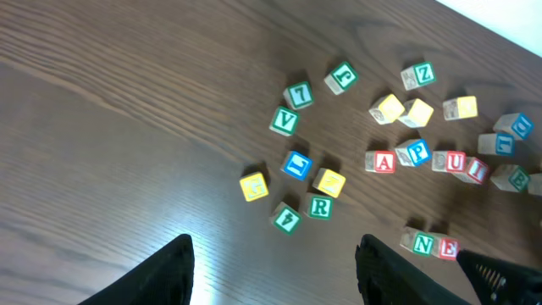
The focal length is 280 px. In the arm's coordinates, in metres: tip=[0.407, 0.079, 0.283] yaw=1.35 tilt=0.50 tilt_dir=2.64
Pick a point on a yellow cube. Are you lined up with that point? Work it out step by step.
Yellow cube: at (252, 181)
Spot straight below the gripper: (240, 183)
Gap right in the image ≈ 0.016 m
Gap up in the image ≈ 0.003 m
Image right, in the arm's axes = (cos(yaw), sin(yaw)) = (cos(1.35), sin(1.35)) = (0.219, 0.976)
Image up, in the arm's axes = (-sin(yaw), cos(yaw)) = (-0.976, 0.219)
Move = gap right × image right + gap up × image up = 0.016 × (0.219, 0.976) + 0.003 × (-0.976, 0.219) = (0.001, 0.016) m
Target = tip + move = (0.407, 0.079) + (0.001, 0.016) = (0.408, 0.095) m
Distance to move = √(0.001² + 0.016²) = 0.016 m
Lined up (within 0.02 m)? 0.016 < 0.02, so yes
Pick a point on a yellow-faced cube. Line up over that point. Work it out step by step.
Yellow-faced cube: at (415, 118)
Spot straight below the gripper: (240, 183)
Gap right in the image ≈ 0.244 m
Gap up in the image ≈ 0.093 m
Image right, in the arm's axes = (cos(yaw), sin(yaw)) = (cos(1.35), sin(1.35)) = (0.219, 0.976)
Image up, in the arm's axes = (-sin(yaw), cos(yaw)) = (-0.976, 0.219)
Move = gap right × image right + gap up × image up = 0.244 × (0.219, 0.976) + 0.093 × (-0.976, 0.219) = (-0.037, 0.259) m
Target = tip + move = (0.407, 0.079) + (-0.037, 0.259) = (0.370, 0.338) m
Distance to move = √((-0.037)² + 0.259²) = 0.262 m
Lined up to begin with (within 0.02 m)? 0.262 ≥ 0.02, so no
